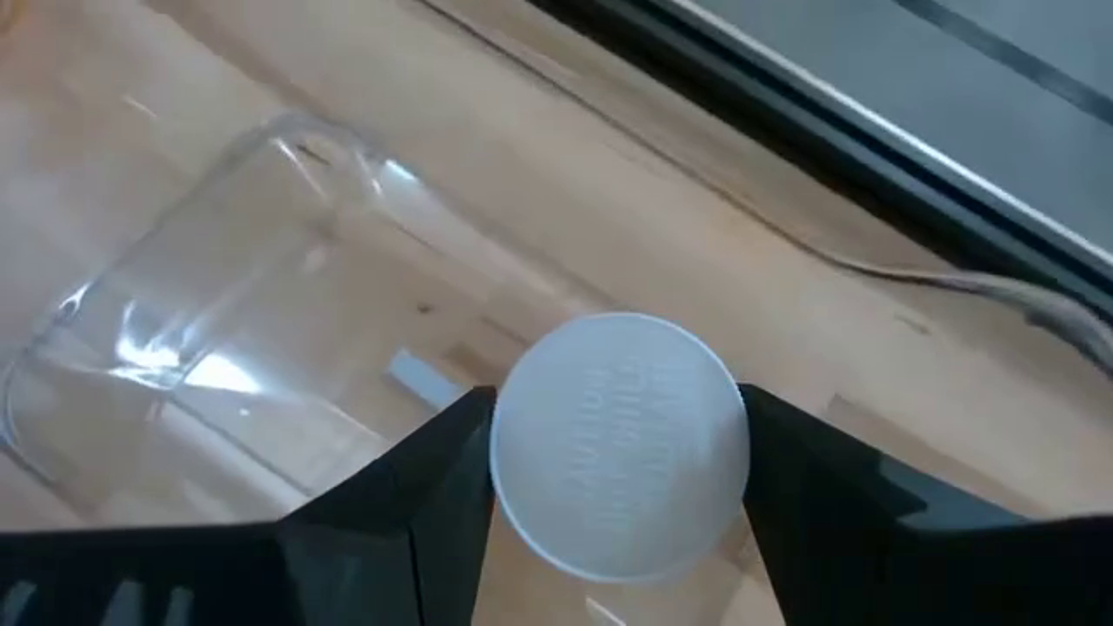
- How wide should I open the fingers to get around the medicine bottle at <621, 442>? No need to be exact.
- Around 4 cm across.
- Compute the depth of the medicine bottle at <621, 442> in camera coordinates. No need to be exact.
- About 9 cm from the camera.
